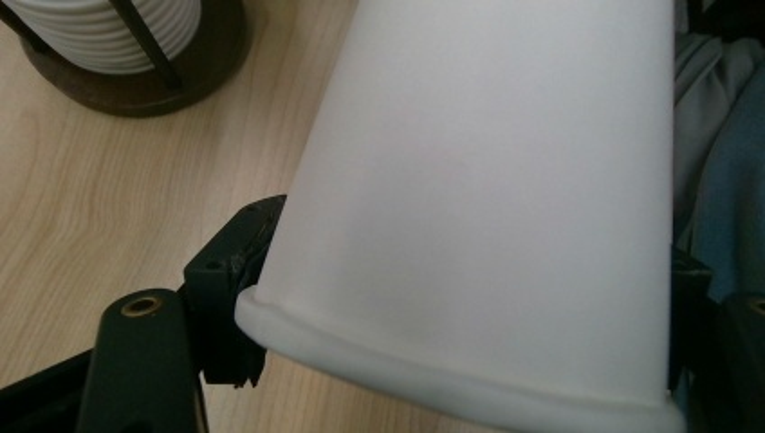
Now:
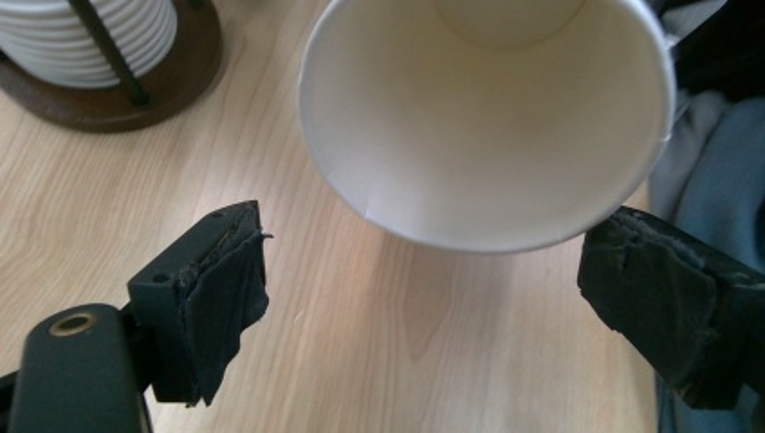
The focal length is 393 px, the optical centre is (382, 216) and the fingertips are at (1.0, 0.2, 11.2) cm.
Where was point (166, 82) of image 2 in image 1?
[197, 64]
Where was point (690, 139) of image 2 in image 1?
[721, 92]
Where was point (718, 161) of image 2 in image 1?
[749, 116]
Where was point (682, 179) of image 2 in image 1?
[710, 136]
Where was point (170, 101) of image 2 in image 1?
[202, 83]
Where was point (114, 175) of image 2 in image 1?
[157, 157]
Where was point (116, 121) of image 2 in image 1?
[154, 105]
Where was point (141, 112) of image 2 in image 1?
[176, 95]
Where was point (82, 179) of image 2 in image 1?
[129, 162]
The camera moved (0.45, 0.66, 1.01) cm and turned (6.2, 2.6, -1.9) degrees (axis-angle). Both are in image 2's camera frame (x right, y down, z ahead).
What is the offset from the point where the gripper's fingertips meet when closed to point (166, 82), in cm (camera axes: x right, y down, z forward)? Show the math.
In image 1: (197, 64)
Lens distortion: small
Corrected for the turn = (197, 64) rotated by (-6.2, -2.6, 1.9) degrees = (186, 102)
Disparity in x = 186 - 166 = 20 px
Pixels from centre = 186 - 382 = -196 px
Depth = (focal length × move right - pixels from centre × move ahead) / disparity = (393 × 0.45 - (-196) × 1.01) / 20 = (176.85 - (-197.96)) / 20 = 374.81 / 20 = 18.7 cm
Right of the camera = (x - centre x) × depth / focal length = (166 - 382) × 18.7 / 393 = -10.3 cm
Down from the camera = (y - centre y) × depth / focal length = (82 - 216) × 18.7 / 393 = -6.4 cm
From the fingertips = (right, down, depth) - fingertips = (-10.3, -6.4, 18.7) - (1.0, 0.2, 11.2) = (-11.3, -6.6, 7.5) cm
If I closed now, would that point be between the fingertips? no
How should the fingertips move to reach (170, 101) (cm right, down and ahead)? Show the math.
In image 1: (202, 83)
Lens distortion: small
Corrected for the turn = (202, 83) rotated by (-6.2, -2.6, 1.9) degrees = (190, 121)
Disparity in x = 190 - 170 = 20 px
Pixels from centre = 190 - 382 = -192 px
Depth = (focal length × move right - pixels from centre × move ahead) / disparity = (393 × 0.45 - (-192) × 1.01) / 20 = (176.85 - (-193.92)) / 20 = 370.77 / 20 = 18.5 cm
Right of the camera = (x - centre x) × depth / focal length = (170 - 382) × 18.5 / 393 = -10.0 cm
Down from the camera = (y - centre y) × depth / focal length = (101 - 216) × 18.5 / 393 = -5.4 cm
From the fingertips = (right, down, depth) - fingertips = (-10.0, -5.4, 18.5) - (1.0, 0.2, 11.2) = (-11.0, -5.6, 7.3) cm
If I closed now, would that point be between the fingertips? no
